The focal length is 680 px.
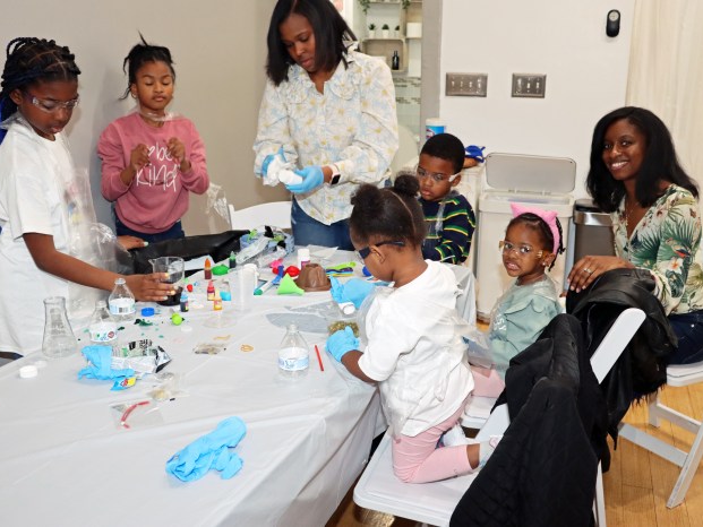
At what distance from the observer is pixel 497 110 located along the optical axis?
3920mm

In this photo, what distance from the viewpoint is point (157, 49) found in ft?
8.90

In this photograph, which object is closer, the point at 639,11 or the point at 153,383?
the point at 153,383

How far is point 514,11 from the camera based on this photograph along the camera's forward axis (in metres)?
3.74

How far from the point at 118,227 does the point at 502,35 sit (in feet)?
7.59

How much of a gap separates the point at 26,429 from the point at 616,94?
3400 mm

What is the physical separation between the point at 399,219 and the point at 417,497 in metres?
0.63

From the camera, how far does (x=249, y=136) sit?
4.12 meters

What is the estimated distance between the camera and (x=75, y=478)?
1193mm

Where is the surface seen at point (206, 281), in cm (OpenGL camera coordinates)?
(-47, -6, -223)

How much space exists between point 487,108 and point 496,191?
492 millimetres

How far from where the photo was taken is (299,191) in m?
2.42

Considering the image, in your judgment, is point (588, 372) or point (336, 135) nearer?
point (588, 372)

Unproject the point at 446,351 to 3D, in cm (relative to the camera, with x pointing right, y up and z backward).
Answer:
(22, -21, -161)

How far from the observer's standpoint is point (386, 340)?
1495 millimetres

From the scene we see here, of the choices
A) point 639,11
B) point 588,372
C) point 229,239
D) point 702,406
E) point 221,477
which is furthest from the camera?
point 639,11

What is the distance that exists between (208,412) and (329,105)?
1.49 metres

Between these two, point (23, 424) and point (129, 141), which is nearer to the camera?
point (23, 424)

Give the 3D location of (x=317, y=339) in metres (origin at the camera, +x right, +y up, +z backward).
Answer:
(-0.09, -0.20, -1.82)

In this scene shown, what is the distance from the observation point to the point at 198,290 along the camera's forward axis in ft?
7.02

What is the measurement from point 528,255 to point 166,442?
121 cm

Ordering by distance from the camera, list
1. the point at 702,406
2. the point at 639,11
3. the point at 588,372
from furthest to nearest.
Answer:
the point at 639,11 > the point at 702,406 > the point at 588,372

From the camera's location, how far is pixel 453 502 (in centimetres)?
151
